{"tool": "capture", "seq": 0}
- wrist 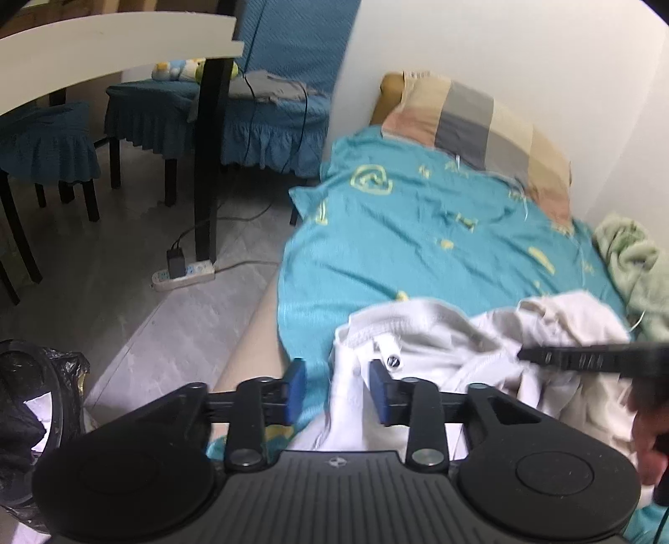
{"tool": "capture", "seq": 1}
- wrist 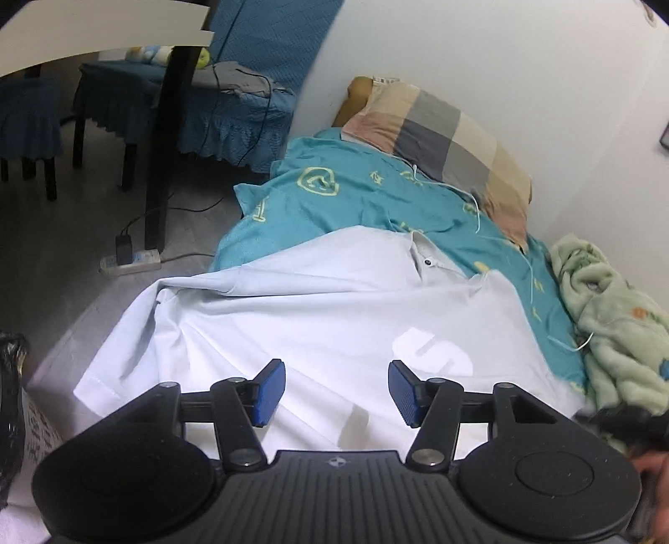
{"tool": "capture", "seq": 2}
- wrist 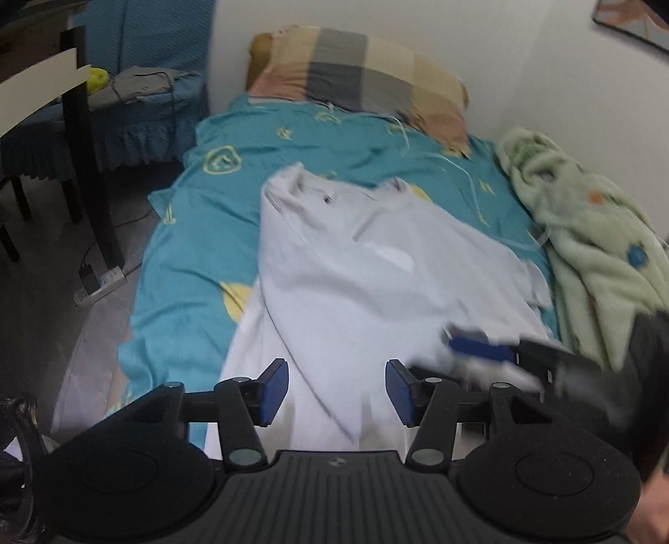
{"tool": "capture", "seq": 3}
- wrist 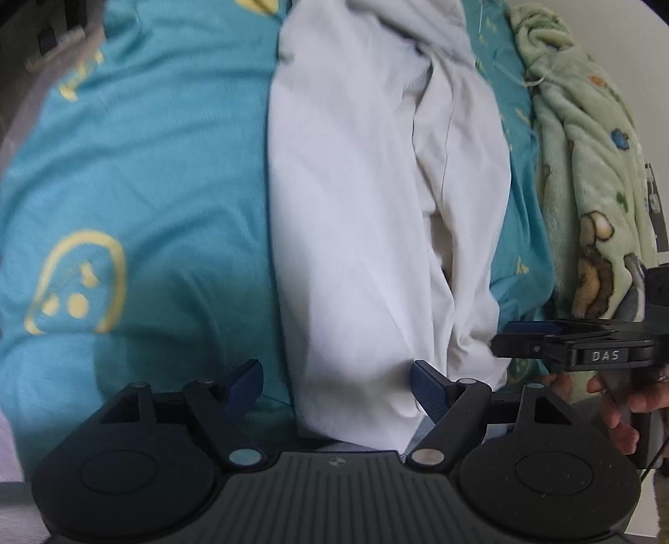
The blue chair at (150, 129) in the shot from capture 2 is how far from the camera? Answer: 72.9 centimetres
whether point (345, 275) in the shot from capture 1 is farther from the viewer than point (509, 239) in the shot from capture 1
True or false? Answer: false
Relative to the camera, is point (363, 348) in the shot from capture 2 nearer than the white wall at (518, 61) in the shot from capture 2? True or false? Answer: true
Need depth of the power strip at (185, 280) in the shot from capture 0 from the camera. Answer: 77.3 centimetres
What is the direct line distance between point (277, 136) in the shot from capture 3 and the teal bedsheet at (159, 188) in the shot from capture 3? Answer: 7.9 centimetres
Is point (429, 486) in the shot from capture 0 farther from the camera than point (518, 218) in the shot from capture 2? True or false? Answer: false
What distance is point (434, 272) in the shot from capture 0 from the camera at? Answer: 37.5 centimetres
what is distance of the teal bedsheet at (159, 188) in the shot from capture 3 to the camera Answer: 15.4 centimetres
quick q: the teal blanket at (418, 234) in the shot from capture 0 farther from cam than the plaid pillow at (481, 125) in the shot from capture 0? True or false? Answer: false
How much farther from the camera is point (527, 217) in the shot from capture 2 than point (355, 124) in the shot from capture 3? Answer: 51.2 centimetres
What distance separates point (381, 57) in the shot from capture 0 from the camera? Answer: 97.6 centimetres
